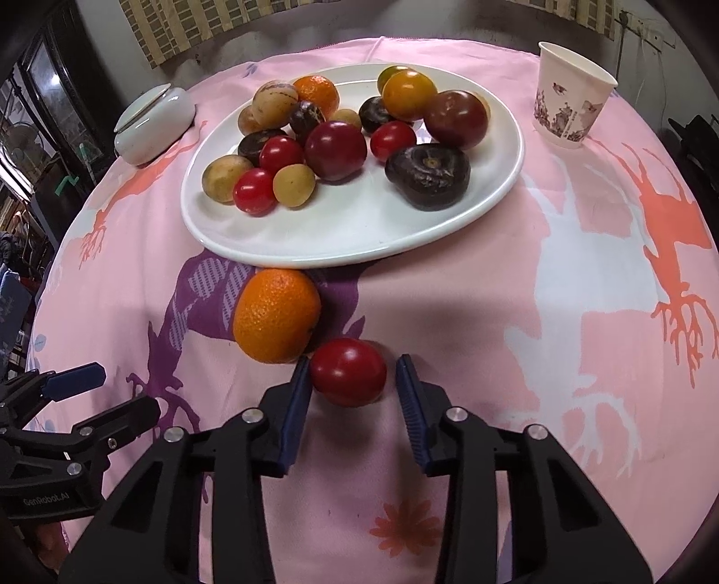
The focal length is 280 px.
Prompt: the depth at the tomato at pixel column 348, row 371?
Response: 10.6 centimetres

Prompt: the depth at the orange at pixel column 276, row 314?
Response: 10.6 centimetres

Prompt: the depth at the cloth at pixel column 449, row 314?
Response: 13.1 centimetres

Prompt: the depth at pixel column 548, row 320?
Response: 11.8 centimetres

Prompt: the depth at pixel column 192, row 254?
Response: 17.7 centimetres

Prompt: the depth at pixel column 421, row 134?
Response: 18.2 centimetres

